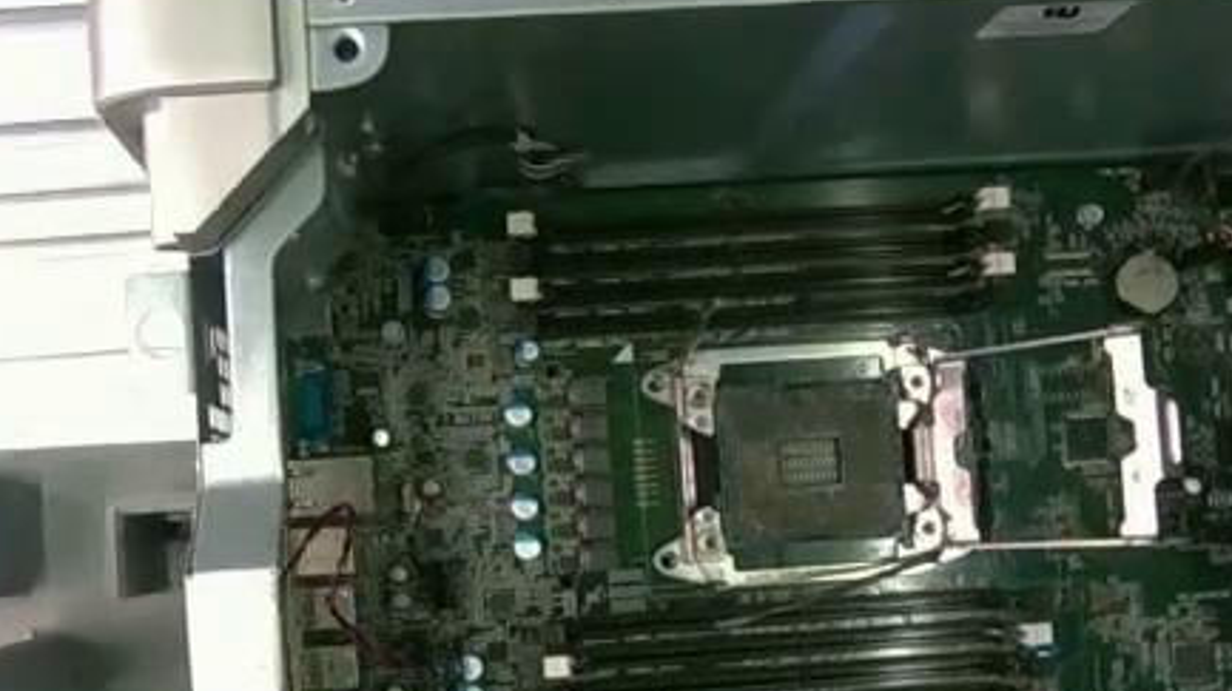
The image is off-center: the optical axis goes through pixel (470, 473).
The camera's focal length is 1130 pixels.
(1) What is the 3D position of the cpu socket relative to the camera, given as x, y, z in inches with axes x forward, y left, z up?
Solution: (14.1, -4.4, 0.3)
